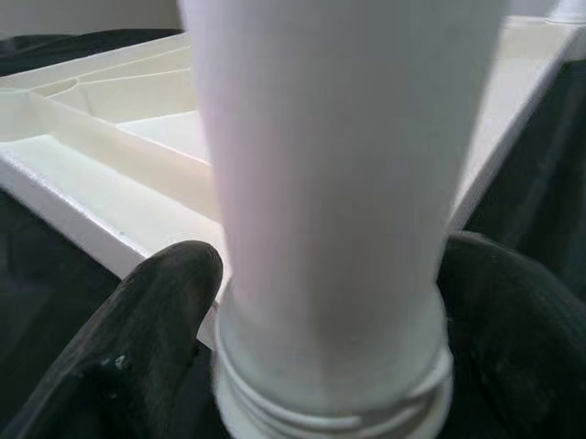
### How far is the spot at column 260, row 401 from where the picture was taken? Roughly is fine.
3 inches

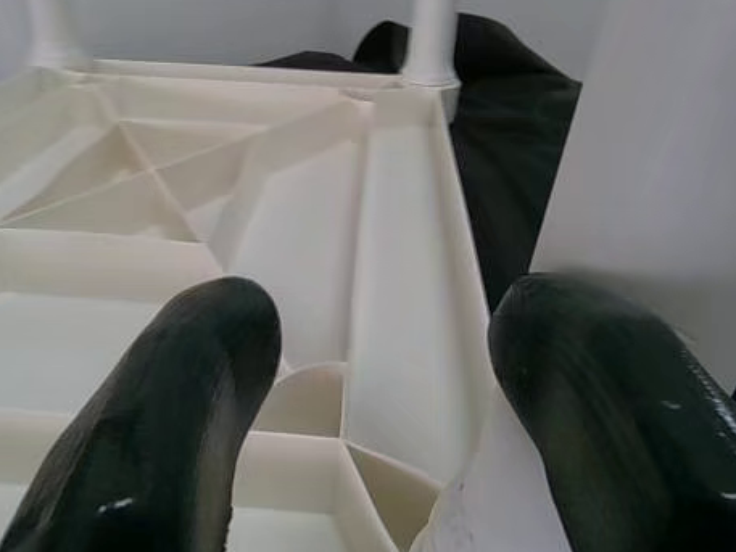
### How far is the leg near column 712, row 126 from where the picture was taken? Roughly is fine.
3 inches

